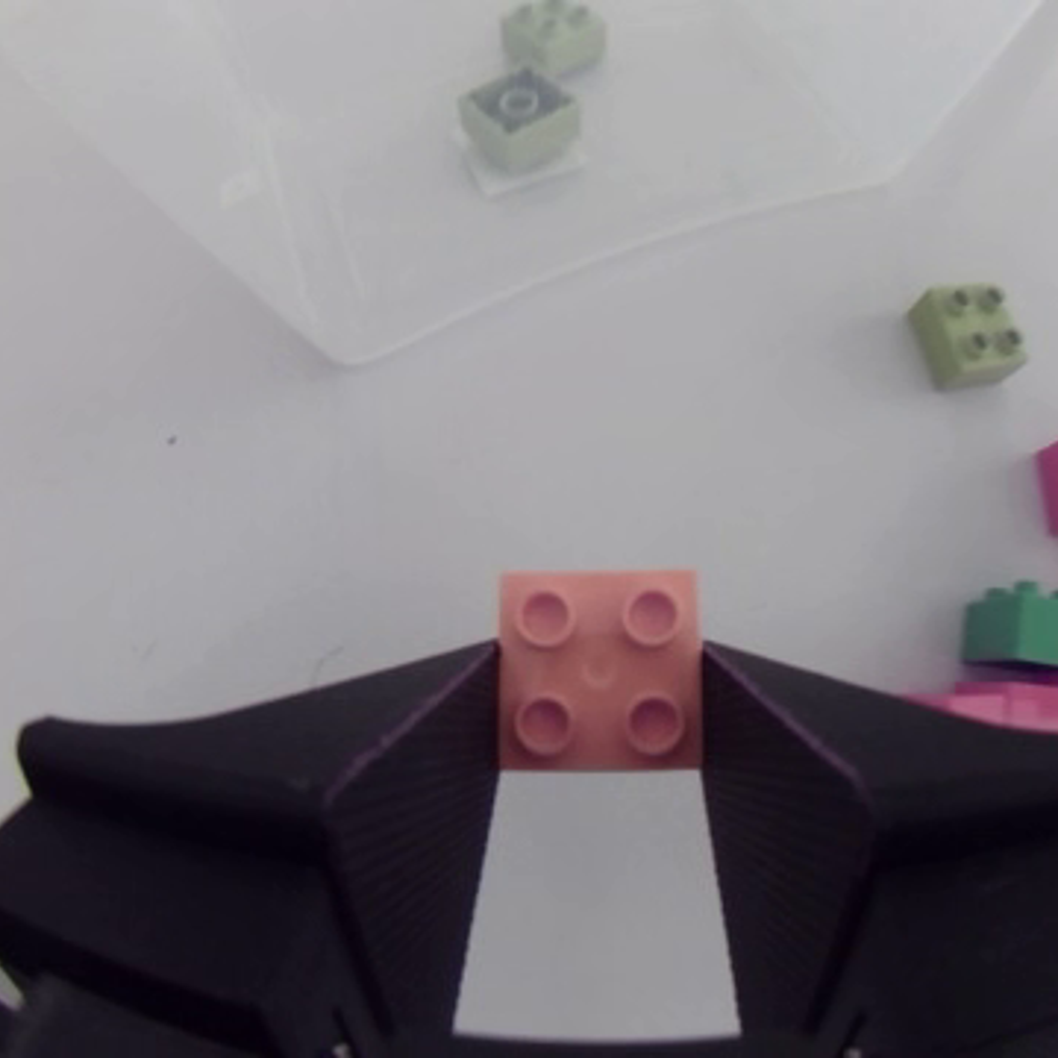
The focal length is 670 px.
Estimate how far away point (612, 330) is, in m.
0.206
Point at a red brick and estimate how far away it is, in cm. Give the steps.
Position in the image: (601, 671)
Endpoints: (599, 571), (599, 771)
Apparent span = 771 - 571 = 200 px
Real span ≈ 3.1 cm
Distance from the camera = focal length · real span / apparent span = 670 · 3.1 / 200 = 10.4 cm
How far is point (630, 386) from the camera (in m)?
0.201
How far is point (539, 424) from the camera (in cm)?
19.6
